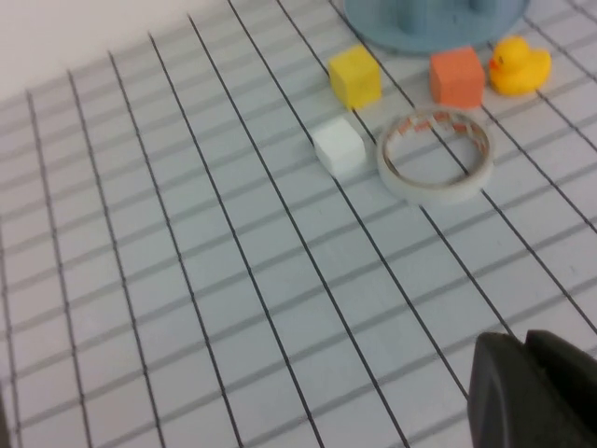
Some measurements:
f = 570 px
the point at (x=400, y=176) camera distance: 17.8 inches
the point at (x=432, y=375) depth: 14.7 inches
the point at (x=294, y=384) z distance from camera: 15.2 inches
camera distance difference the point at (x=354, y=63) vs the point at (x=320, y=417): 5.4 inches
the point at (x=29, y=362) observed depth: 17.1 inches
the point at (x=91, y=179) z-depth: 21.1 inches
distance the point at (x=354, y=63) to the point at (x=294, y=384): 11.3 inches
